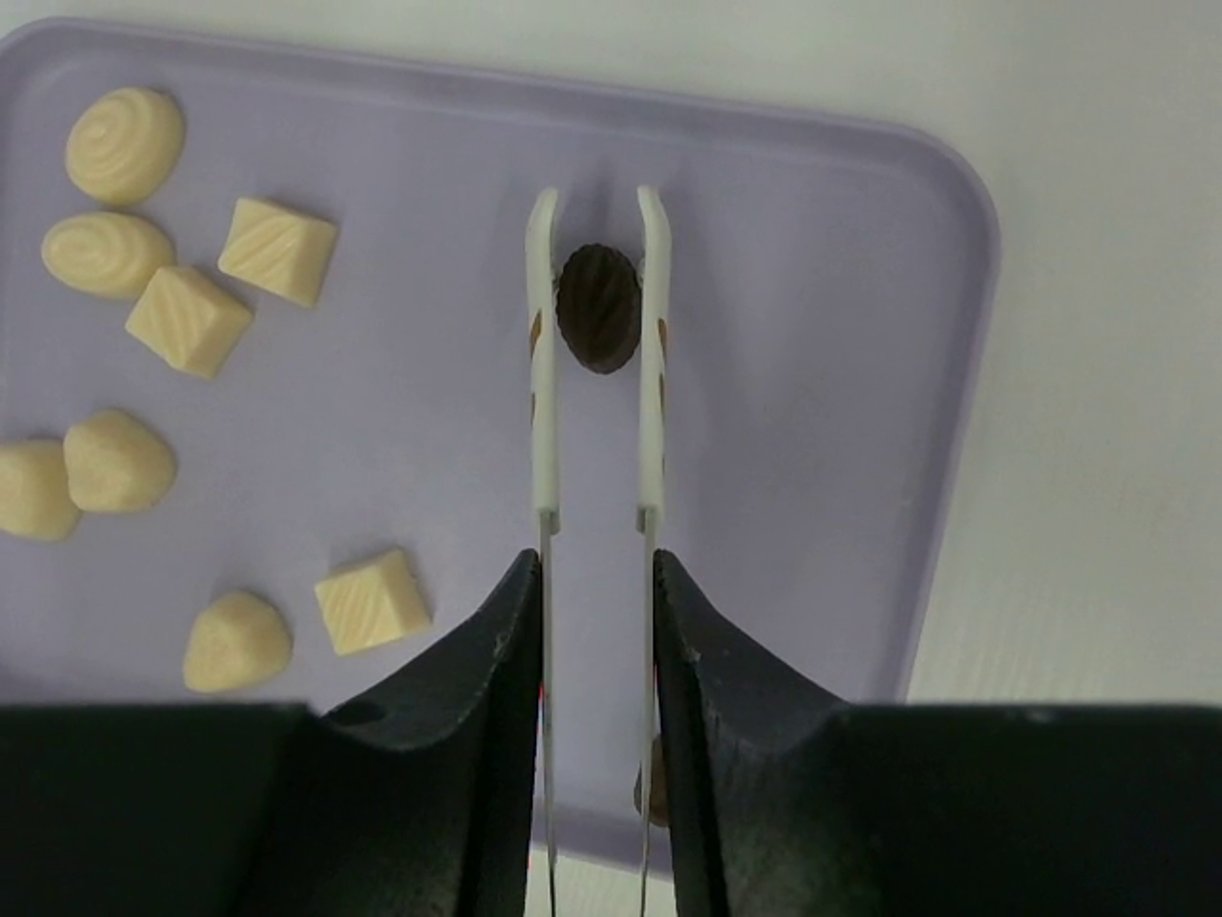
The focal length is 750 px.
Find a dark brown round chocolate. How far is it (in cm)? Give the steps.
Position in the image: (600, 285)
Edge pixels: (599, 245), (599, 373)
Size in the image = 373 − 245 = 128 px
Real size ≈ 3.5 cm
Distance = focal length × real size / size in the image = 750 × 3.5 / 128 = 20.5 cm
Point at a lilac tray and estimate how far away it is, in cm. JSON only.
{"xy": [358, 428], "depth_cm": 23.2}
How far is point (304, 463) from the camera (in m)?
0.235
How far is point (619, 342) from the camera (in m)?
0.205
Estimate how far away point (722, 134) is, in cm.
21.0
